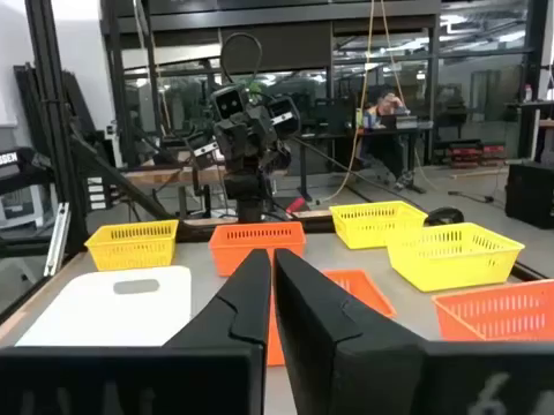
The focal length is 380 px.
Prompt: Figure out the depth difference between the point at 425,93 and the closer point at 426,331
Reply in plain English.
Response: The point at 425,93 is farther from the camera than the point at 426,331 by 424 centimeters.

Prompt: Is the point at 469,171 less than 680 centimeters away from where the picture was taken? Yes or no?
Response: yes

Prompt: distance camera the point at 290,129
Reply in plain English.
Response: From the lens, the point at 290,129 is about 62 centimeters away.

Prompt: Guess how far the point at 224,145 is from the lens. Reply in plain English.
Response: The z-distance from the camera to the point at 224,145 is 58 centimeters.

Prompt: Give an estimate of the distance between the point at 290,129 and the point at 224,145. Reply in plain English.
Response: The estimated distance from the point at 224,145 to the point at 290,129 is 11 centimeters.

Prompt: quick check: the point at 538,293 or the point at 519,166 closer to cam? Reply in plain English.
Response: Between the point at 538,293 and the point at 519,166, the lens is nearest to the point at 538,293.

